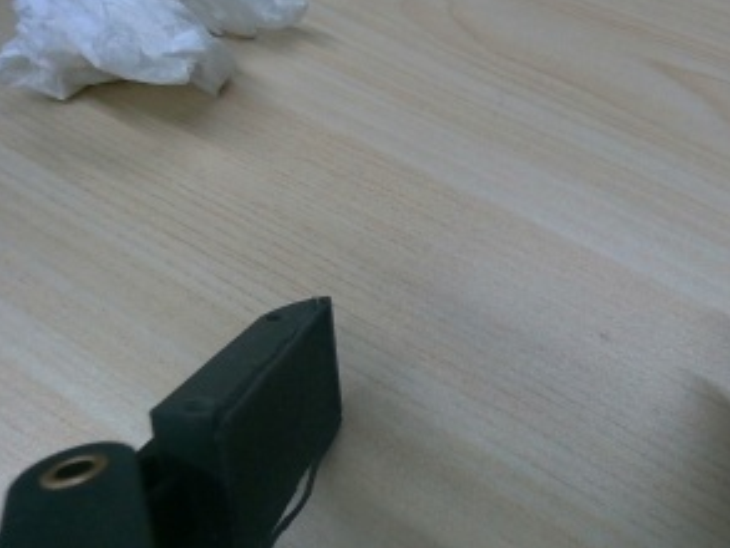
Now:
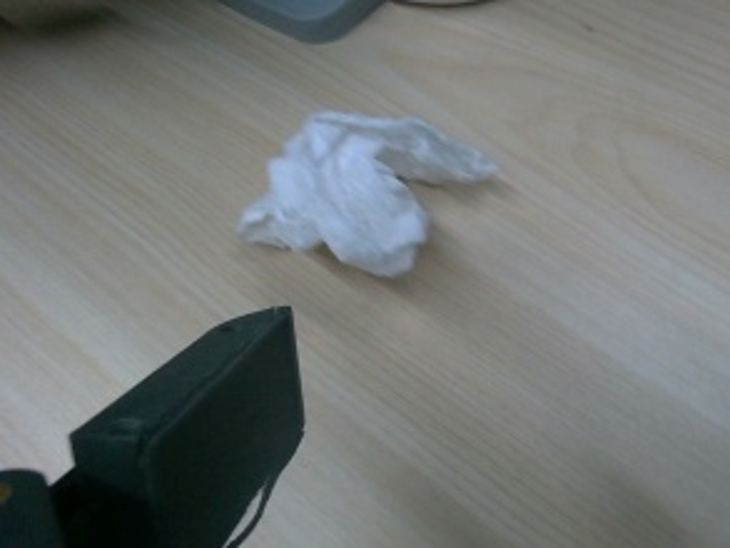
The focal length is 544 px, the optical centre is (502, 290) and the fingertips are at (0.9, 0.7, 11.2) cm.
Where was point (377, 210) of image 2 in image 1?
[146, 22]
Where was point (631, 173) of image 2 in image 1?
[461, 19]
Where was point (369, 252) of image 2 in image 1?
[128, 56]
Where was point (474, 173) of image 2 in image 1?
[279, 10]
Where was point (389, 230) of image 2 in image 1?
[161, 41]
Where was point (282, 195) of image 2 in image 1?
[27, 5]
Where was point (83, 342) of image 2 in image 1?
out of view
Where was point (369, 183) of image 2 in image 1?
out of view
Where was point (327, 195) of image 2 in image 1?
[81, 2]
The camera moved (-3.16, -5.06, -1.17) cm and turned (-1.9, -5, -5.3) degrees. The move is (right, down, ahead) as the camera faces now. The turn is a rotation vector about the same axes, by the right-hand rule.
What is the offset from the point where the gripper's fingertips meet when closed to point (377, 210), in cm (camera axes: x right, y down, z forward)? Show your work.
In image 1: (146, 22)
Lens distortion: small
Corrected for the turn = (146, 22) rotated by (1.9, 5, 5.3) degrees = (230, -16)
Disparity in y = -16 - 210 = -226 px
Pixels from centre = -16 - 290 = -306 px
Depth = (focal length × move down - pixels from centre × move ahead) / disparity = (544 × (-5.06) - (-306) × (-1.17)) / (-226) = (-2752.64 - 358.02) / (-226) = -3110.66 / (-226) = 13.8 cm
Right of the camera = (x - centre x) × depth / focal length = (377 - 502) × 13.8 / 544 = -3.2 cm
Down from the camera = (y - centre y) × depth / focal length = (210 - 290) × 13.8 / 544 = -2.0 cm
Offset = (right, down, depth) - fingertips = (-3.2, -2.0, 13.8) - (0.9, 0.7, 11.2) = (-4.1, -2.7, 2.6) cm
Between the fingers? no
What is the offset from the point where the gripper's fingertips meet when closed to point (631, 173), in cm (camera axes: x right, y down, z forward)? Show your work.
In image 1: (461, 19)
Lens distortion: small
Corrected for the turn = (461, 19) rotated by (1.9, 5, 5.3) degrees = (535, -4)
Disparity in y = -4 - 173 = -177 px
Pixels from centre = -4 - 290 = -294 px
Depth = (focal length × move down - pixels from centre × move ahead) / disparity = (544 × (-5.06) - (-294) × (-1.17)) / (-177) = (-2752.64 - 343.98) / (-177) = -3096.62 / (-177) = 17.5 cm
Right of the camera = (x - centre x) × depth / focal length = (631 - 502) × 17.5 / 544 = 4.1 cm
Down from the camera = (y - centre y) × depth / focal length = (173 - 290) × 17.5 / 544 = -3.8 cm
Offset = (right, down, depth) - fingertips = (4.1, -3.8, 17.5) - (0.9, 0.7, 11.2) = (3.2, -4.5, 6.3) cm
Between the fingers? no
